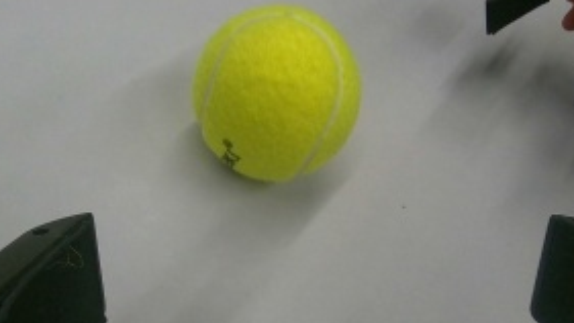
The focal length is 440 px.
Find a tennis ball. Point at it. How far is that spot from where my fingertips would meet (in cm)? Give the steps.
Where the fingertips would meet: at (309, 248), depth ≈ 11.2 cm
Tennis ball: at (276, 76), depth ≈ 14.4 cm
Forward = object depth - fingertip depth = 14.4 - 11.2 = 3.2 cm
Right of the fingertips ≈ -0.8 cm
Down from the fingertips ≈ -5.4 cm
Straight-line distance = sqrt(forward^2 + right^2 + down^2) = sqrt(3.2^2 + (-0.8)^2 + (-5.4)^2) = 6.3 cm
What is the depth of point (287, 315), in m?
0.170
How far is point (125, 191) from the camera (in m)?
0.174
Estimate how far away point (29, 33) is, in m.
0.196
